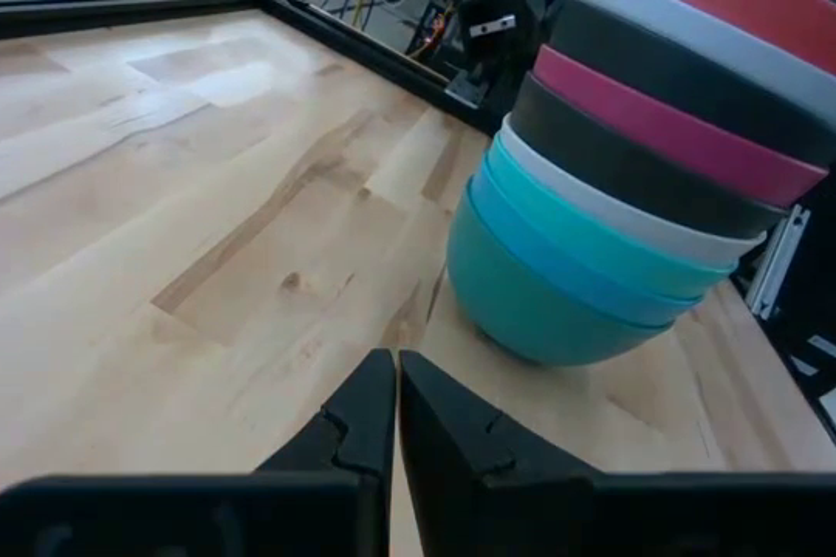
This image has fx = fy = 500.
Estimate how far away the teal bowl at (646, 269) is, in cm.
26.7
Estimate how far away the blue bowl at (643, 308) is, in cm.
28.6
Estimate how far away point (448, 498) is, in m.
0.068
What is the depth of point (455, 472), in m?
0.064
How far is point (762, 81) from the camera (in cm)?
18.7
